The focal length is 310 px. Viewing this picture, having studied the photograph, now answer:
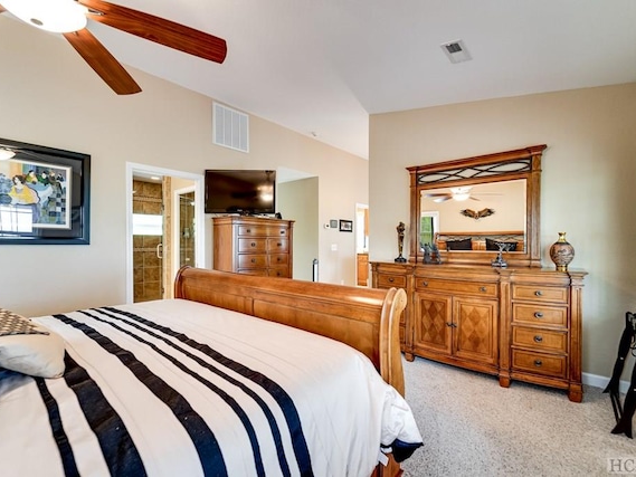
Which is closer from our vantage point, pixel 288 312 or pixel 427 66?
pixel 288 312

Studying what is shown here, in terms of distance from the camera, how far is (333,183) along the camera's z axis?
602 cm

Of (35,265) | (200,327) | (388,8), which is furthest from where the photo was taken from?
(35,265)

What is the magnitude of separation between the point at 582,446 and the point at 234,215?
3807 mm

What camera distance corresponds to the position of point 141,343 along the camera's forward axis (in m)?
1.42

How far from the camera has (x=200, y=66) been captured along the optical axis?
324 cm

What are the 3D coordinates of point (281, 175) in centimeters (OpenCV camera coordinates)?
(-66, -113, 555)

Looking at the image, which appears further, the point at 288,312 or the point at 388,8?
the point at 388,8

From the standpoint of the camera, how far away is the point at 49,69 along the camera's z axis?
110 inches

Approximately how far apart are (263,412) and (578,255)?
3.13 m

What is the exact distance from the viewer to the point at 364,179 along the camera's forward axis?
6.82m

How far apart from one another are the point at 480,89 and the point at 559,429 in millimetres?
2916

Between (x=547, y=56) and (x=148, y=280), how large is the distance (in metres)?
6.23

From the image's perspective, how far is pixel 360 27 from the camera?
2368 millimetres

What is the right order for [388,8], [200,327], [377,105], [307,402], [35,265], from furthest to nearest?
[377,105] > [35,265] > [388,8] > [200,327] > [307,402]

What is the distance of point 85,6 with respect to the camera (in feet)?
4.99

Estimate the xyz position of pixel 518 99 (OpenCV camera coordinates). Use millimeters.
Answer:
(1979, -1371, 3013)

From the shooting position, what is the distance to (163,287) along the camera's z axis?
5763mm

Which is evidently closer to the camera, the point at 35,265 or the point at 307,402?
the point at 307,402

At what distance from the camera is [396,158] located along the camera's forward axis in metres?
3.74

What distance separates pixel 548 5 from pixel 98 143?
3.89 m

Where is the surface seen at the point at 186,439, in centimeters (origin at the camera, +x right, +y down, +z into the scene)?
(-33, 50, 77)

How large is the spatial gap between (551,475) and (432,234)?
2.23m
